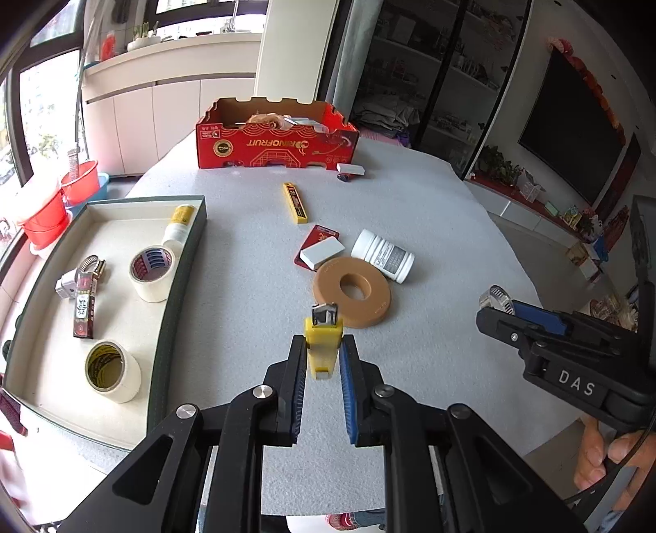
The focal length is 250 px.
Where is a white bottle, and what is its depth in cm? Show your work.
Location: (386, 256)
Edge pixels: (356, 242), (409, 270)
Size in the image = sqrt((409 - 356)**2 + (270 - 242)**2) = 60 px
Real size ~ 6.8 cm
Depth = focal length * real size / size in the image = 250 * 6.8 / 60 = 28.3 cm
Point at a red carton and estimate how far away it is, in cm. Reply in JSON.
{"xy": [224, 141], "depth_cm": 35.9}
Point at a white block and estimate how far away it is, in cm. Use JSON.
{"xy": [320, 252], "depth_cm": 27.4}
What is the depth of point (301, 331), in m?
0.23
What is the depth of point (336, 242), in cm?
29.0
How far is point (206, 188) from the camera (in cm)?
35.0
